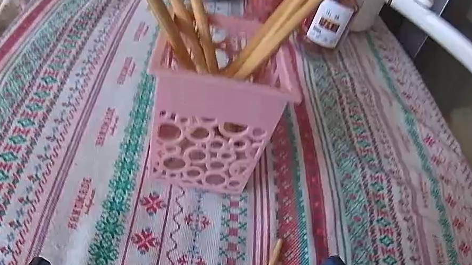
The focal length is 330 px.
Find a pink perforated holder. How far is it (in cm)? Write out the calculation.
Location: (213, 127)
Edge pixels: (154, 108), (278, 119)
Apparent size = √((278 − 154)² + (119 − 108)²) = 124 px
True size ≈ 6.9 cm
Depth = focal length × true size / apparent size = 330 × 6.9 / 124 = 18.4 cm
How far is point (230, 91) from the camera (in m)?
0.16
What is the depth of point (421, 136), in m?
0.33
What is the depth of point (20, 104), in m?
0.26
